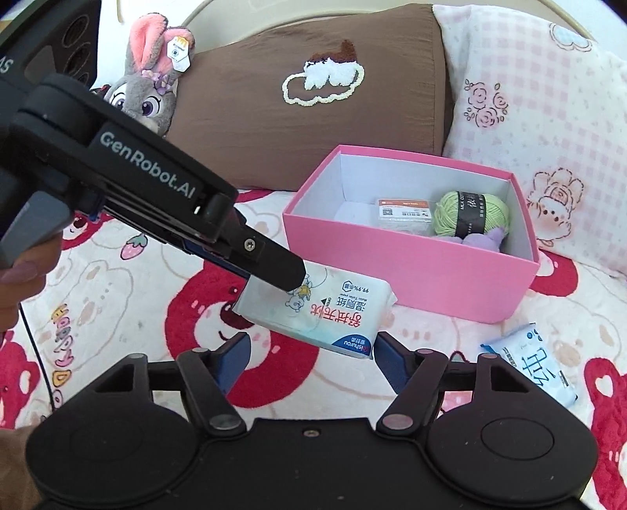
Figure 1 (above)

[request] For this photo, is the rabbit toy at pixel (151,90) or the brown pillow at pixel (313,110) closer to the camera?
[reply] The brown pillow is nearer the lens.
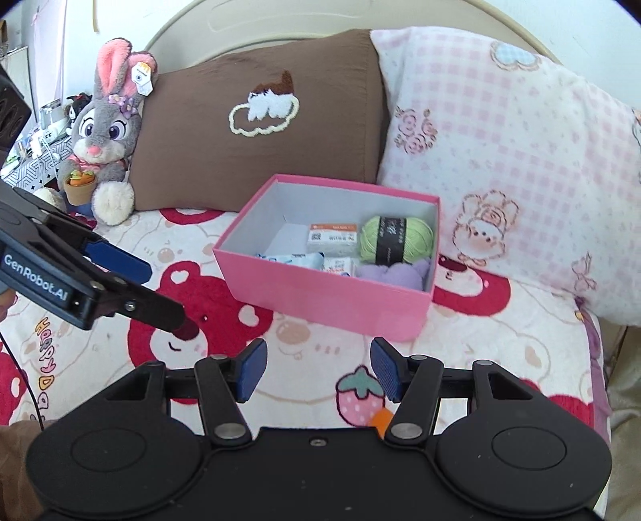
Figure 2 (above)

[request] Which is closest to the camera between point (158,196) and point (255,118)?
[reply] Looks like point (255,118).
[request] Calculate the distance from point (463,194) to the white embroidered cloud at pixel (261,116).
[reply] That's roughly 369 mm.
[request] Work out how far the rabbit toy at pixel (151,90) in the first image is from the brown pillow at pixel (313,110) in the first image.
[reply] 416 mm or so.
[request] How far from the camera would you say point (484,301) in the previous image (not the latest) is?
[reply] I'd say 284 mm.
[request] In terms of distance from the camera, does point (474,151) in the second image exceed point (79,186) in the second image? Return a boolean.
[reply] false
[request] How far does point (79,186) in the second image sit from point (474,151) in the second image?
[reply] Close to 815 mm.
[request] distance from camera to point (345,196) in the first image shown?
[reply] I'd estimate 506 mm.
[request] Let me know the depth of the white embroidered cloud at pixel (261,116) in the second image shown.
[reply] Its depth is about 471 mm.
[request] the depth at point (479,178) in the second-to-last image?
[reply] About 373 mm.
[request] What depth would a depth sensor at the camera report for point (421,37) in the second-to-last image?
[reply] I'd estimate 317 mm.
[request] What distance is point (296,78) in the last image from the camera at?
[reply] Somewhere near 423 mm.
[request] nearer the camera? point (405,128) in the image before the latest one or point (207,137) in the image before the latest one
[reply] Closer: point (405,128) in the image before the latest one
